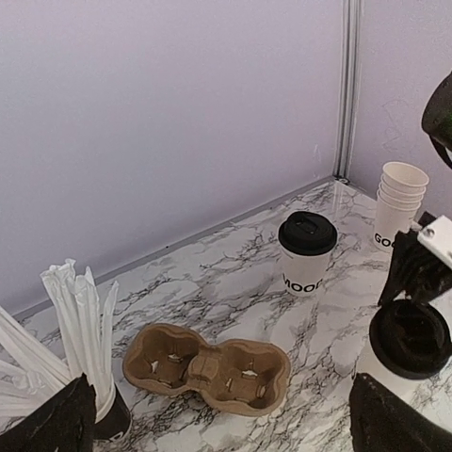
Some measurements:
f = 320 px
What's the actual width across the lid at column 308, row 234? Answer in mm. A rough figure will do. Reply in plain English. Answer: In reality, the lid at column 308, row 234 is 86 millimeters wide.
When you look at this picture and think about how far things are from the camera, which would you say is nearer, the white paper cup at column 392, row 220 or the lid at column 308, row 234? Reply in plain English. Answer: Depth-wise, of the white paper cup at column 392, row 220 and the lid at column 308, row 234, the nearer is the lid.
